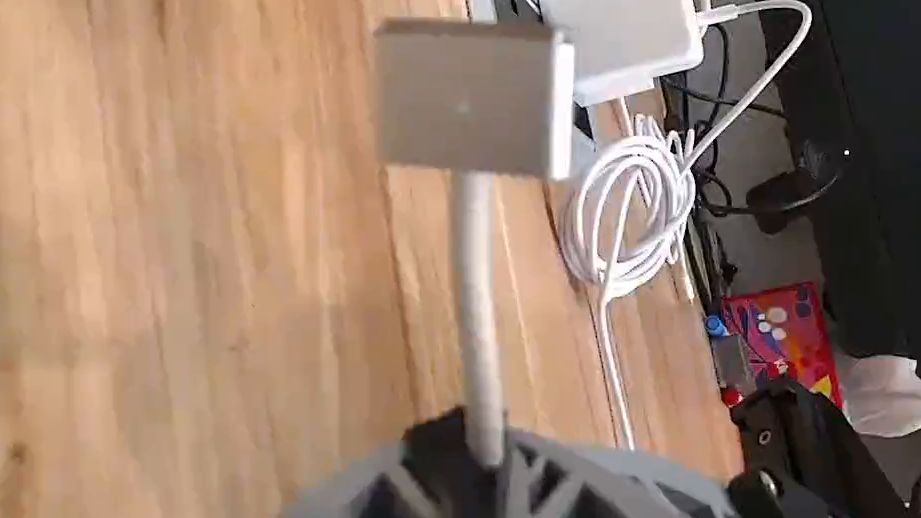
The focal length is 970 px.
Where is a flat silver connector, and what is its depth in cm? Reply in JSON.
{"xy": [476, 114], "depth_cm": 10.1}
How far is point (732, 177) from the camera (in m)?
1.265
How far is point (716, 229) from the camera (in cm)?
127.4
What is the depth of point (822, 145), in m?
1.119
